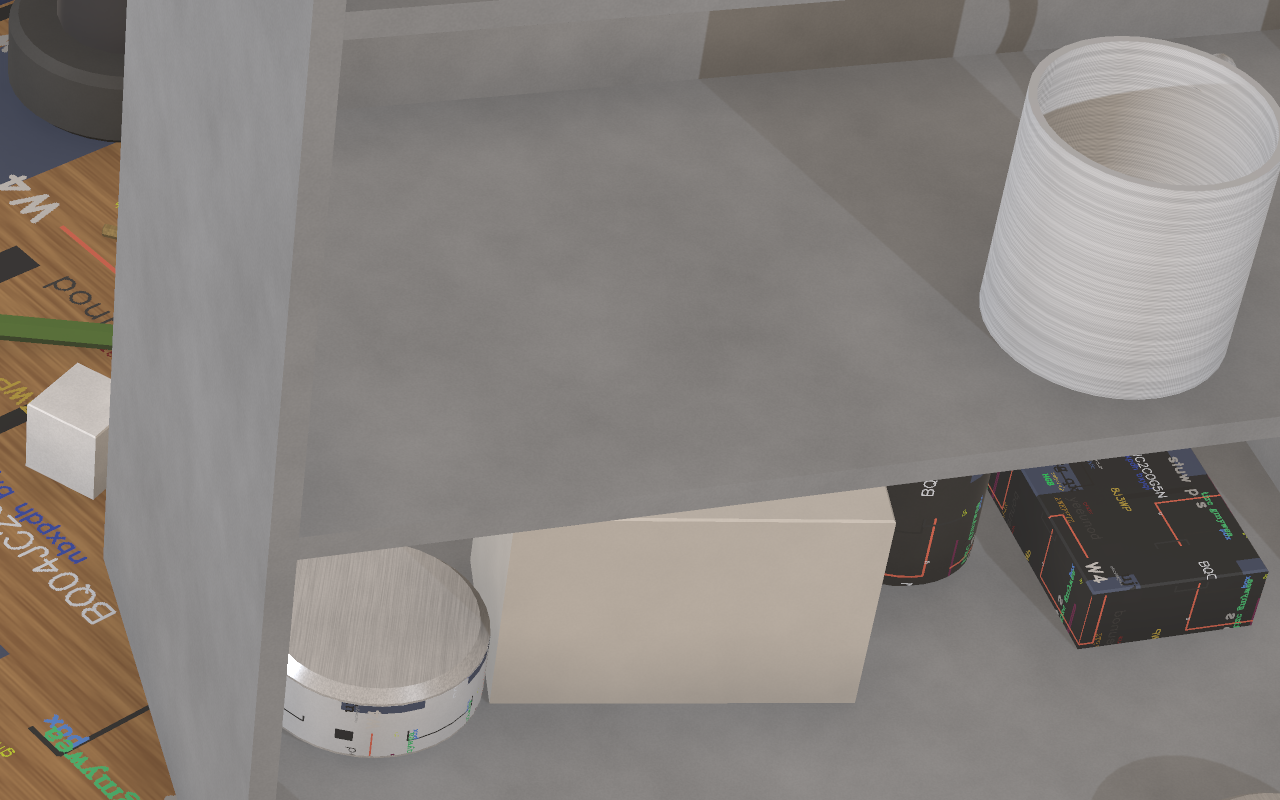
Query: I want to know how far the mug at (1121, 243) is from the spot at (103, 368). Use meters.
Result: 0.48 meters
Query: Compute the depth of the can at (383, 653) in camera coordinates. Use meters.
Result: 1.30 meters
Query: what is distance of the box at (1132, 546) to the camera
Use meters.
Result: 1.40 meters
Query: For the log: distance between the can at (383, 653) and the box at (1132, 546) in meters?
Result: 0.30 meters
